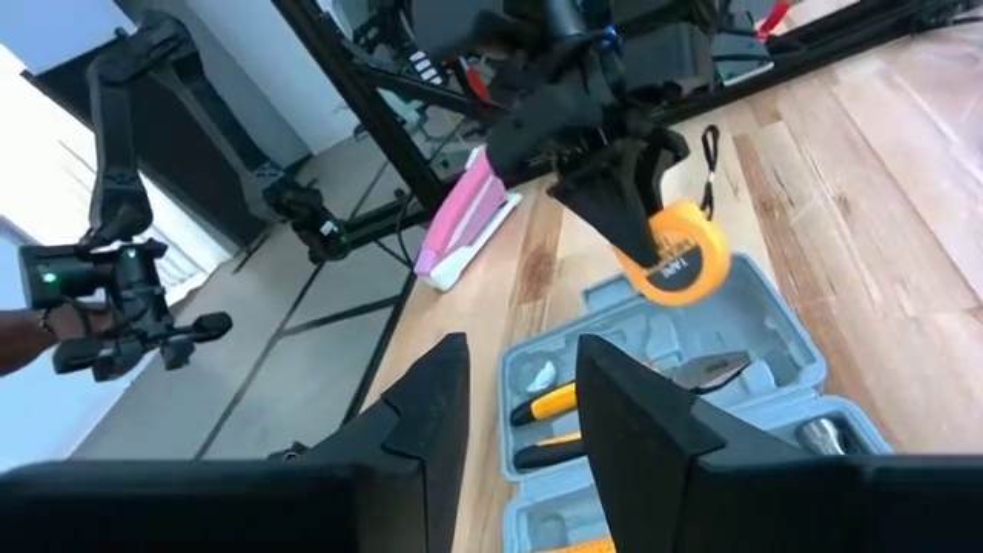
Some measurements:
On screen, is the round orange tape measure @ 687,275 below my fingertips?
No.
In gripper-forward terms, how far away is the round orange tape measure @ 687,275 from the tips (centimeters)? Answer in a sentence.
The forward offset of the round orange tape measure @ 687,275 from the gripper's fingertips along the approach axis is 18.6 centimeters.
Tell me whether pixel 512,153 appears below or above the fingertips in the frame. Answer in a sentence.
Pixel 512,153 appears above the fingertips in the frame.
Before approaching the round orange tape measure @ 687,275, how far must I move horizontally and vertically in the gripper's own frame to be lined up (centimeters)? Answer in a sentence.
The sideways and vertical offset from the gripper's axis to the round orange tape measure @ 687,275 is 10.8 centimeters to the right and 5.2 centimeters down.
